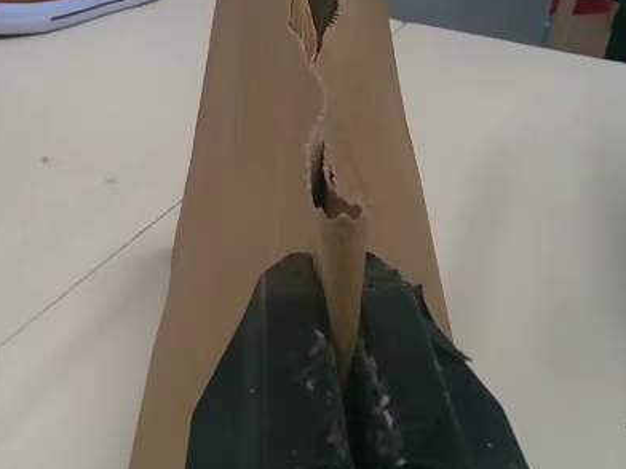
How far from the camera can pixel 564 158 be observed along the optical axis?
16.58 inches

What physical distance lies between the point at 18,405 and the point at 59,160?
0.179 meters

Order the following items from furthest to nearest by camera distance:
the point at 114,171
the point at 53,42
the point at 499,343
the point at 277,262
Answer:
the point at 53,42 > the point at 114,171 > the point at 499,343 > the point at 277,262

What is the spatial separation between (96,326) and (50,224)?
79 mm

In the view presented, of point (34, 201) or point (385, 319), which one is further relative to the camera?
point (34, 201)

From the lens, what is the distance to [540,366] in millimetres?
271

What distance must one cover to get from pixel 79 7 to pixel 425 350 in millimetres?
571

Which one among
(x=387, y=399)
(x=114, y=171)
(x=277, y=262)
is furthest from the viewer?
(x=114, y=171)

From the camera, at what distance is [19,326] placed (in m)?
0.243

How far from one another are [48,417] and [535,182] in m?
0.303

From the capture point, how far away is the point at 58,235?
0.295 meters

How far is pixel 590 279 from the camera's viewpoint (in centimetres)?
31.9

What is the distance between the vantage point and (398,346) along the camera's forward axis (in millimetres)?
68

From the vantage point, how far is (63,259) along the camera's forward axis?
0.280 metres

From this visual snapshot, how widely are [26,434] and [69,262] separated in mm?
95

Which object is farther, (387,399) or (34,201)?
(34,201)

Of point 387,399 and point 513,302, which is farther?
point 513,302

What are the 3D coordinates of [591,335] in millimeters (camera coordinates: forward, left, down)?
(290, -124, 45)

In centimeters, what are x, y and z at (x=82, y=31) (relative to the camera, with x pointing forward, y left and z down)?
(54.6, 20.5, -18.1)

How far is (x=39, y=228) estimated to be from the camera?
297 millimetres

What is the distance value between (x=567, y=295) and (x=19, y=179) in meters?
0.286

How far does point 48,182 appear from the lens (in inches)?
13.08

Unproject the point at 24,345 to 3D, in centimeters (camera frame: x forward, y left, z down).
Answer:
(23.5, 11.0, 4.2)
